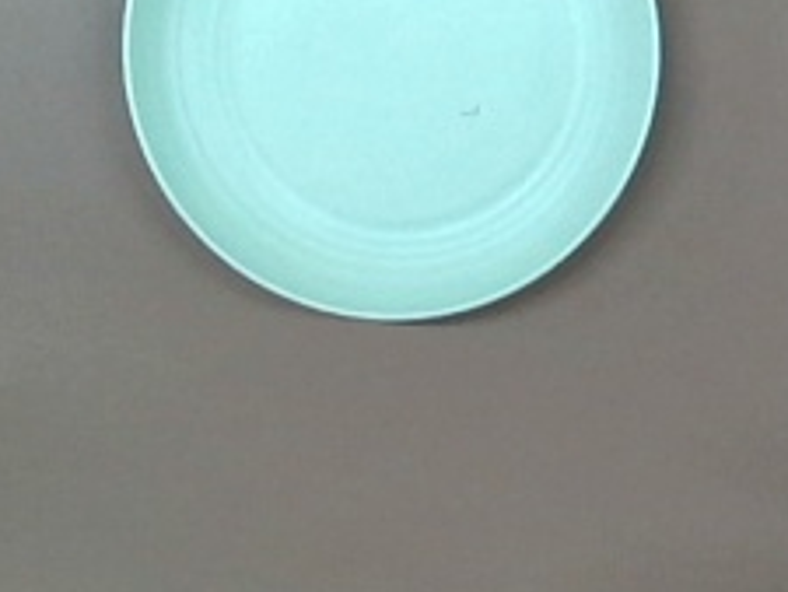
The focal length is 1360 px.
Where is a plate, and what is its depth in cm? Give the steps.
Location: (390, 36)
Endpoints: (124, 49), (656, 49)
Size in pixels = 656 - 124 = 532 px
Physical size: about 22.6 cm
Distance = focal length * physical size / size in pixels = 1360 * 22.6 / 532 = 57.8 cm
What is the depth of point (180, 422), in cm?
62.0
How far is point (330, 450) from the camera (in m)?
0.619
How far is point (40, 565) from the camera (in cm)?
63.0
